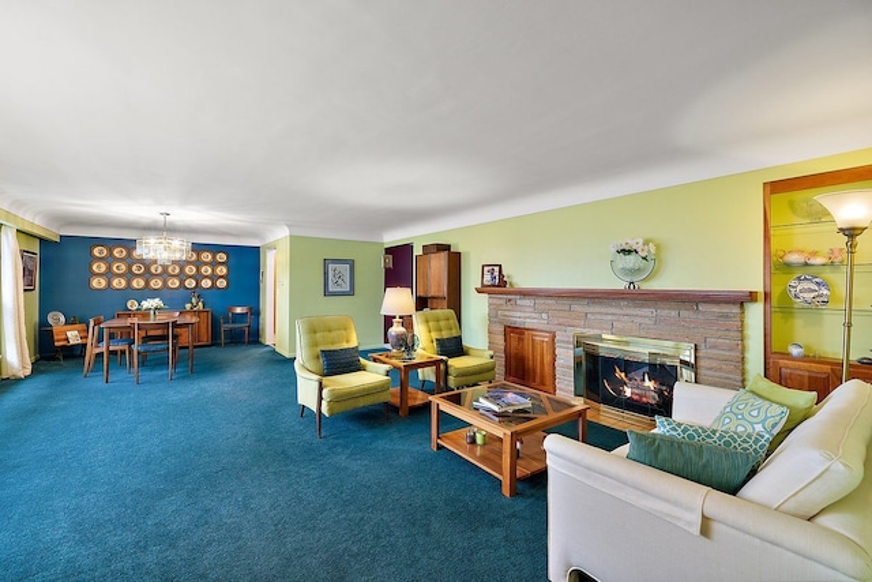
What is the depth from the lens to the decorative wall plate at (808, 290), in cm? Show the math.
Edge pixels: (786, 290), (830, 290)
True size parallel to the image plane ≈ 32.2 cm
Size in the image = 830 − 786 = 44 px
Focal length ≈ 390 px
Distance from the camera = focal length × true size ÷ size in the image = 390 × 32.2 ÷ 44 = 285.4 cm
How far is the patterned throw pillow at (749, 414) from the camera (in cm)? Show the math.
Edge pixels: (722, 406), (780, 430)
True size parallel to the image plane ≈ 29.9 cm
Size in the image = √((780 − 722)² + (430 − 406)²) = 63 px
Distance from the camera = focal length × true size ÷ size in the image = 390 × 29.9 ÷ 63 = 185.1 cm
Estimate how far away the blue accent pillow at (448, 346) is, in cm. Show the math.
Edge pixels: (436, 349), (462, 345)
True size parallel to the image plane ≈ 31.9 cm
Size in the image = √((462 − 436)² + (349 − 345)²) = 26 px
Distance from the camera = focal length × true size ÷ size in the image = 390 × 31.9 ÷ 26 = 478.5 cm
